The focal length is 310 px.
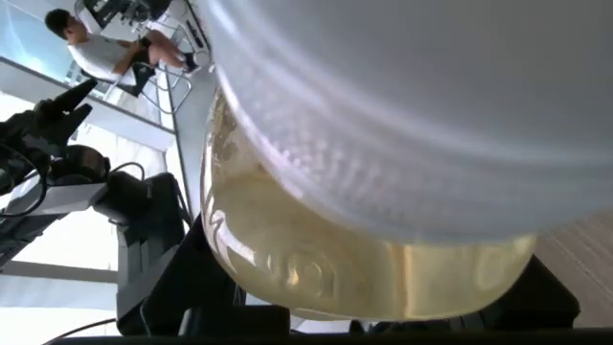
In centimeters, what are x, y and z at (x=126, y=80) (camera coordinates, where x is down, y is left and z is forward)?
(-81.6, 159.3, 275.9)

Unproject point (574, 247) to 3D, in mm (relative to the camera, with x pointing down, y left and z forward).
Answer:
(71, -251, 291)

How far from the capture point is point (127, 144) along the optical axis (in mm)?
2693

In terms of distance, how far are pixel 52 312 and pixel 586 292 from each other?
6.543 feet

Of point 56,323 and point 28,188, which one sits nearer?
point 28,188

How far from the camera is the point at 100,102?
2.58m

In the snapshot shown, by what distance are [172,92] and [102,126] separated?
0.95m

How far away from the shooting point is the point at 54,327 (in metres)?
1.50

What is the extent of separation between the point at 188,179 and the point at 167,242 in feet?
6.77

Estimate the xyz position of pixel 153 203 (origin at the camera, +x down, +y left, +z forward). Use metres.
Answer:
(0.061, 0.290, 0.594)

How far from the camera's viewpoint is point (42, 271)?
1.45 m

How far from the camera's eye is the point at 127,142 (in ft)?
8.86

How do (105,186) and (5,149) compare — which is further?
(105,186)

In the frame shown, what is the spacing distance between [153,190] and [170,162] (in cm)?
239.3

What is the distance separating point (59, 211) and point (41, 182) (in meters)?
0.06

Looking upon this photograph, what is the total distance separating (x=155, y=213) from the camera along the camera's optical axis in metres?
0.58

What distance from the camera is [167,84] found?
3513mm

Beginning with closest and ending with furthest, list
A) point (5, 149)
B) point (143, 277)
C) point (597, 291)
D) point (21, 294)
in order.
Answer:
point (597, 291), point (5, 149), point (143, 277), point (21, 294)

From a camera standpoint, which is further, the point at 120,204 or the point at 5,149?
the point at 120,204

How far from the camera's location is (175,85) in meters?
3.38

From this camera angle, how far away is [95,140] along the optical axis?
2.52 metres

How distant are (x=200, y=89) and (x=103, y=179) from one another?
2.65 metres

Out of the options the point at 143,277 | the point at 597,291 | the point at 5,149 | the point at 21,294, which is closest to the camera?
the point at 597,291
